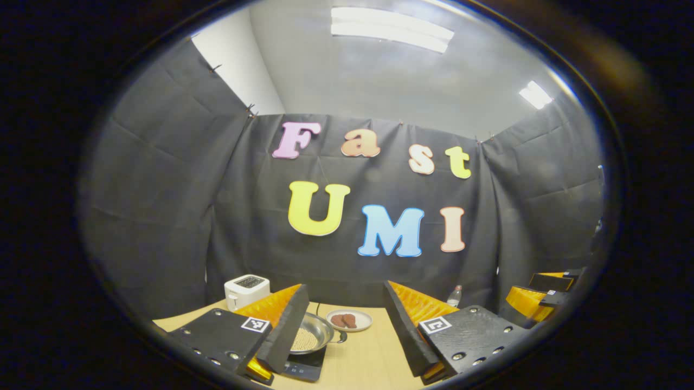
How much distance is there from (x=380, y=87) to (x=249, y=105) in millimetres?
1813

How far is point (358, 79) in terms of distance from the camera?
1941 millimetres

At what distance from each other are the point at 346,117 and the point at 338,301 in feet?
4.842

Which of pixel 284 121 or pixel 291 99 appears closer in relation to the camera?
pixel 284 121

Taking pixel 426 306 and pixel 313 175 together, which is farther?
pixel 313 175

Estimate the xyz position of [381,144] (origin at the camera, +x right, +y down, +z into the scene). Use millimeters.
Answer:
(246, -423, 1140)

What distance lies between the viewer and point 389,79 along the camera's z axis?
6.020 ft

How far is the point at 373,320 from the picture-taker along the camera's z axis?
648mm

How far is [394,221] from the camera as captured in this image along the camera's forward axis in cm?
99.3

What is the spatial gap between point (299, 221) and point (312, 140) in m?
0.640

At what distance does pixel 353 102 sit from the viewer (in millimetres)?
2389

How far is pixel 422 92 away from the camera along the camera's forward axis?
6.138ft

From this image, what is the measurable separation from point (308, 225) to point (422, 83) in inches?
97.85

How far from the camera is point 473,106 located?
5.588ft

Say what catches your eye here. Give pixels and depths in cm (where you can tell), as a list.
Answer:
- steel pot [310, 336]
- black induction cooktop [303, 369]
- white toaster [246, 290]: 51.7 cm

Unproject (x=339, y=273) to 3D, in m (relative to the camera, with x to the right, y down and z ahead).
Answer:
(-0.040, 0.491, 0.905)

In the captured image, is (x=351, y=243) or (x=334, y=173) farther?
(x=334, y=173)

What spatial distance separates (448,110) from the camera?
6.562 ft
